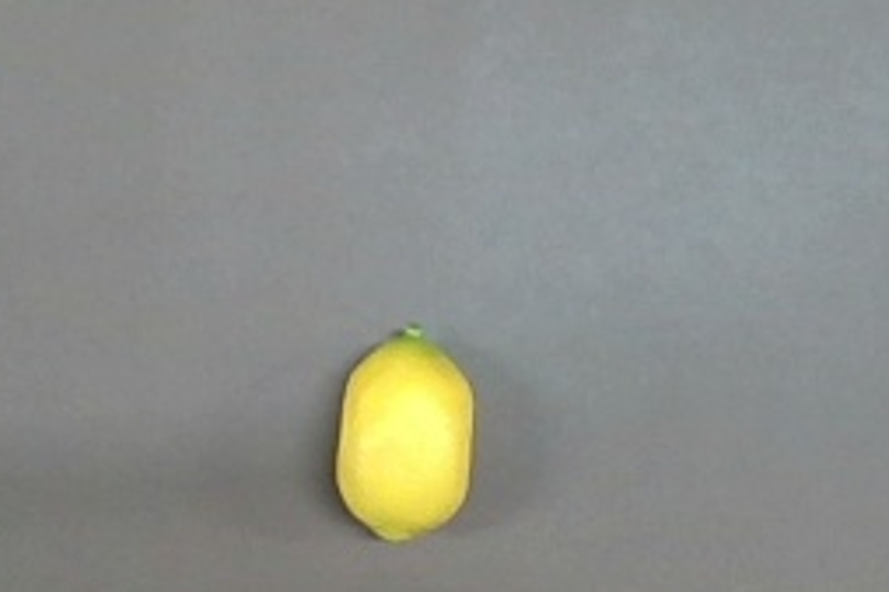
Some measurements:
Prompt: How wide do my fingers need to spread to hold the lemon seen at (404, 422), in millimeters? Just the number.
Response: 55

